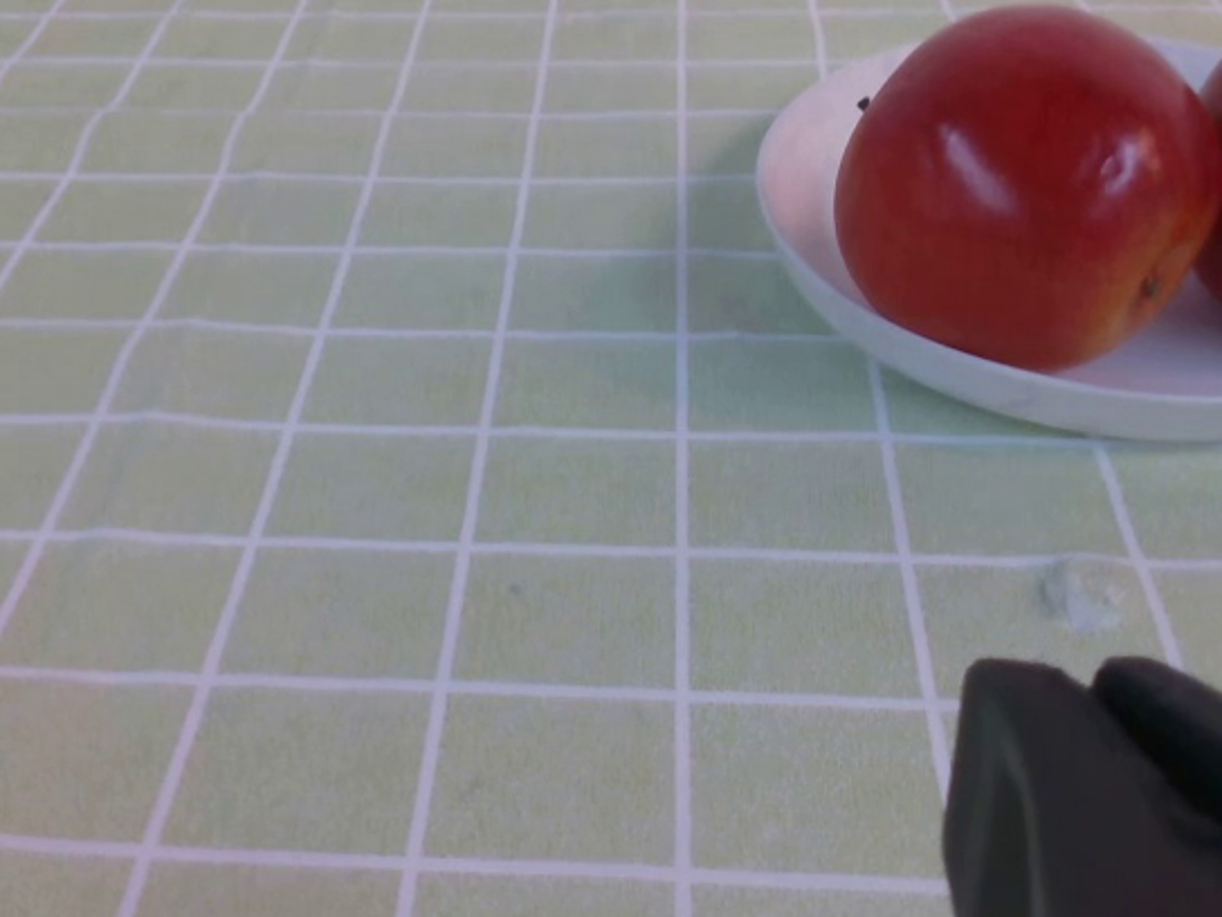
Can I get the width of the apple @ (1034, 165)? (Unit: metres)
0.080 metres
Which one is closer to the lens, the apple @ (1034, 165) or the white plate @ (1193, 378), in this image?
the apple
